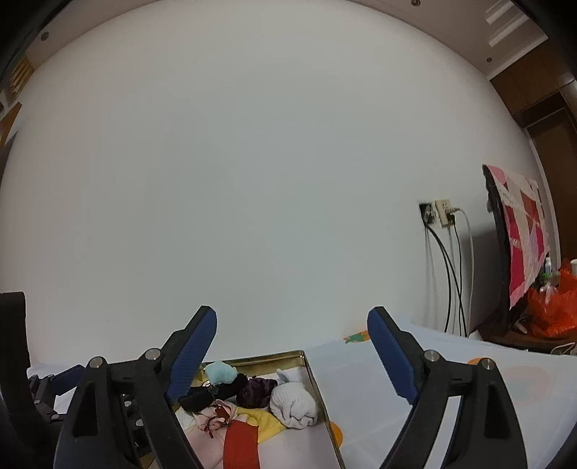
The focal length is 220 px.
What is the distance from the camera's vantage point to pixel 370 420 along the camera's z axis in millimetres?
217

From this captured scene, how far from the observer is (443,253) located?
746 millimetres

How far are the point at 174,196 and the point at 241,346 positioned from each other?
0.42 m

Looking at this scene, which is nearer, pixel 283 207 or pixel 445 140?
pixel 283 207

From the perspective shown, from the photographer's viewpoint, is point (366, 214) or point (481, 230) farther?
point (481, 230)

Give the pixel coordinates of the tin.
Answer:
[317,393]

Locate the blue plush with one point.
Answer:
[220, 372]

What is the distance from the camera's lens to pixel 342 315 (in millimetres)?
610

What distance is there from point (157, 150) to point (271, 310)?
0.52m

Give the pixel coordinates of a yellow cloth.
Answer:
(269, 422)

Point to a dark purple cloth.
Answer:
[258,391]

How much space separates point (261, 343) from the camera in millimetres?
544

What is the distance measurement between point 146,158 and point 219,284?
389 mm

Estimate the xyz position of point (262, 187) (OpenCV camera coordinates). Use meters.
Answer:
(-0.073, -0.147, 0.558)

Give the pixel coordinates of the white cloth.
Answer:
[292, 400]

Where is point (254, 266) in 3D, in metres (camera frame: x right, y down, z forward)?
(-0.090, 0.052, 0.549)

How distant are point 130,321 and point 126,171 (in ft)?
1.31

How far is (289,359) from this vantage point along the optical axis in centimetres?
43.8

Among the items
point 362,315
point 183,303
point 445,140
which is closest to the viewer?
point 183,303

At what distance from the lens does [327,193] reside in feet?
2.00

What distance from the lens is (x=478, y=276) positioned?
804 millimetres

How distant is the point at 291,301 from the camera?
0.57 metres
